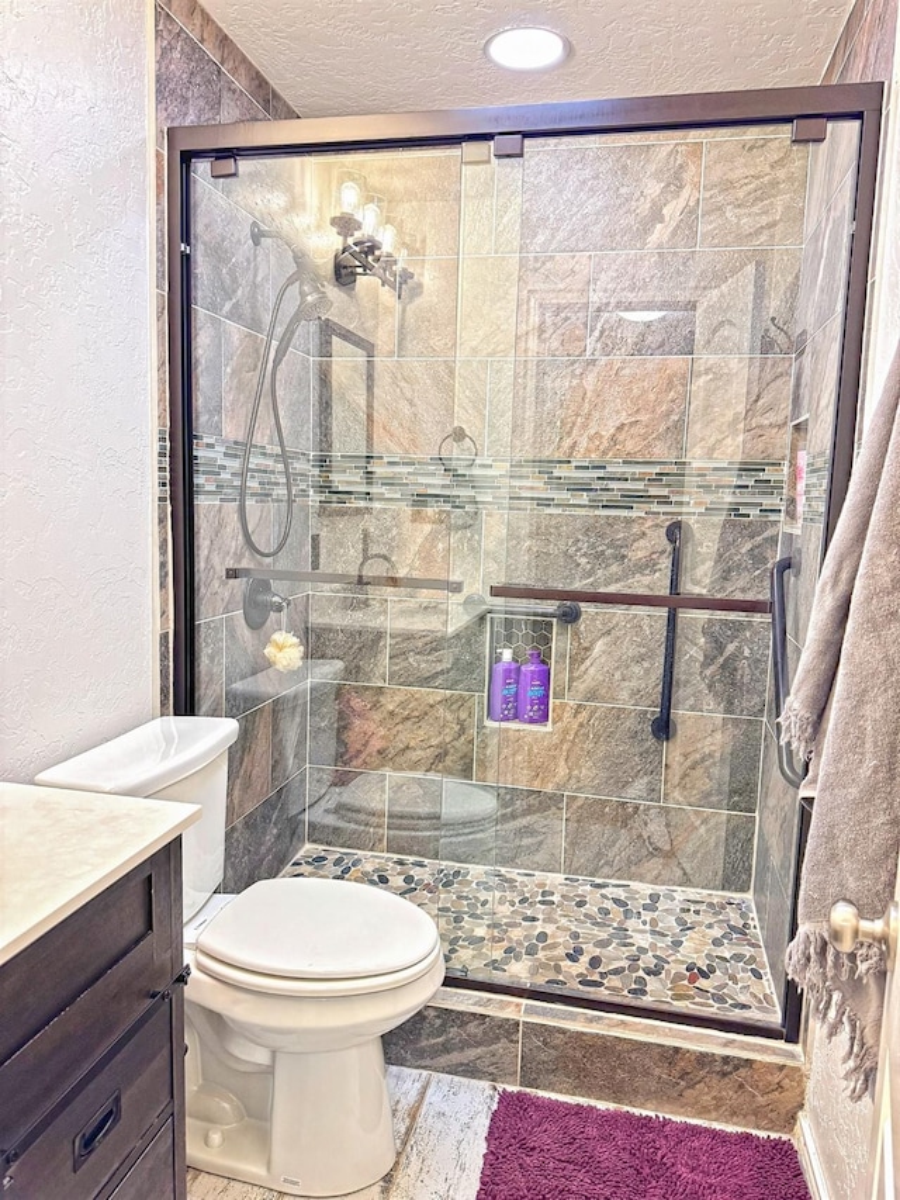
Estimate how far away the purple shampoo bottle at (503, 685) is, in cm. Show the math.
Edge pixels: (505, 647), (502, 723)
Actual span ≈ 23.2 cm
Span in the image = √((505 − 502)² + (723 − 647)²) = 76 px
Focal length ≈ 800 px
Depth = focal length × actual span / span in the image = 800 × 23.2 / 76 = 244.2 cm
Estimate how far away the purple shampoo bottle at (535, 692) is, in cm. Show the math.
Edge pixels: (534, 649), (532, 724)
Actual span ≈ 23.9 cm
Span in the image = √((534 − 532)² + (724 − 649)²) = 75 px
Depth = focal length × actual span / span in the image = 800 × 23.9 / 75 = 254.9 cm
